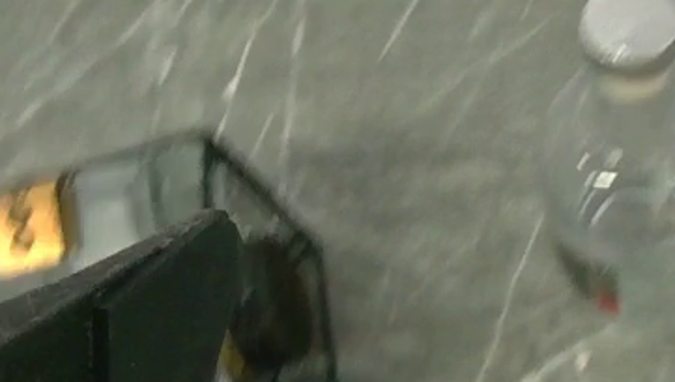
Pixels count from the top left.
Please give distance of the spot at [567, 339] from the spot at [333, 255]. (in centimetres)
15.2
how much deeper in the frame is the spot at [567, 339] than the spot at [156, 169]
(in centimetres)
7.8
how far away is the spot at [333, 255] from the camera in this shot
(in centimetres)
51.1
I'd like to know the distance between the spot at [386, 334] and the spot at [255, 8]. (in centimetres)
27.1
Determine whether the spot at [171, 210] is positioned at a distance of less than 80 cm from the camera. (Y/N)
Y
